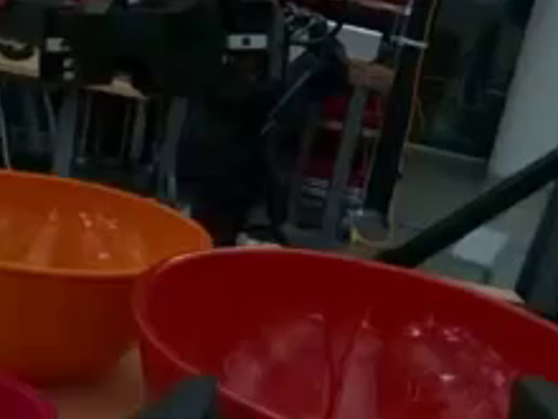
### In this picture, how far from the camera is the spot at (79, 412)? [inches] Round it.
19

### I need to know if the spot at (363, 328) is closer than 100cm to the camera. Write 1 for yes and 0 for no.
1

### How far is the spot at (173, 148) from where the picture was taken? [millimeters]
730

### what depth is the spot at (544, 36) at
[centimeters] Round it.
481

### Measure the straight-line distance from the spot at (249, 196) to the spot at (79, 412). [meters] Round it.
0.31

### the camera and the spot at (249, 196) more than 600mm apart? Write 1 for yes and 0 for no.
1

